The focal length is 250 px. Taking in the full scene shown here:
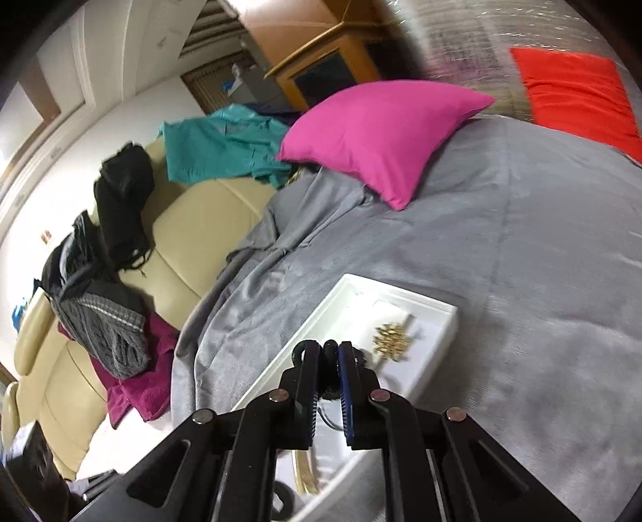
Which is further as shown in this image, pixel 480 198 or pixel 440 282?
pixel 480 198

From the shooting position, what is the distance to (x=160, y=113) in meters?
2.561

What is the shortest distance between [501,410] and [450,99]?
50.4 centimetres

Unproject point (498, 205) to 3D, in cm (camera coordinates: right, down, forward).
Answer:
(26.7, -12.0, 30.0)

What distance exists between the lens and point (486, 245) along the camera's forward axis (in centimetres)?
26.5

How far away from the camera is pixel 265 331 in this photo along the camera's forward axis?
1.178 feet

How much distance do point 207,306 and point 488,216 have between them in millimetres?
536

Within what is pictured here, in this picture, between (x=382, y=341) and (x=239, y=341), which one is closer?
(x=382, y=341)

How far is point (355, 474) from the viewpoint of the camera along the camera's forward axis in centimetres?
15.3

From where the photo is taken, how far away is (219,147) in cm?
63.2

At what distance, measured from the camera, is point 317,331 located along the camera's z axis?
0.901 ft

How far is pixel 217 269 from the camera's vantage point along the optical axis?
21.67 inches

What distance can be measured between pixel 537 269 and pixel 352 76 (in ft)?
2.622

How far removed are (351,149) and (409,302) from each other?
29.3 cm

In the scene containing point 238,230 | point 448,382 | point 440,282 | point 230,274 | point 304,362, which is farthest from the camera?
point 238,230

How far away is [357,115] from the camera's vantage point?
0.366 metres

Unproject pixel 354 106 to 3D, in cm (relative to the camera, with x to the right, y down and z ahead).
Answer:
(5.4, -33.3, 37.8)

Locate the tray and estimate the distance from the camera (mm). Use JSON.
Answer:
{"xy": [437, 341], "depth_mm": 182}
